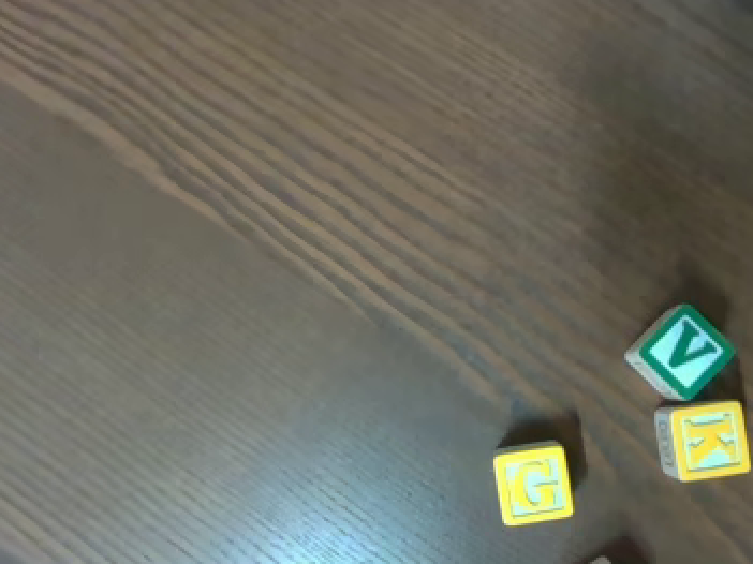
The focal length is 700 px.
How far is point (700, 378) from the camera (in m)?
0.291
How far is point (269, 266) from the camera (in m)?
0.332
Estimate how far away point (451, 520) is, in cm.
32.5
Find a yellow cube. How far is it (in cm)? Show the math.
Location: (533, 492)
Edges: (527, 447), (539, 523)
Size in the image = sqrt((539 - 527)^2 + (523 - 447)^2) = 77 px
Real size: about 3.2 cm
Depth = focal length * real size / size in the image = 700 * 3.2 / 77 = 29.1 cm
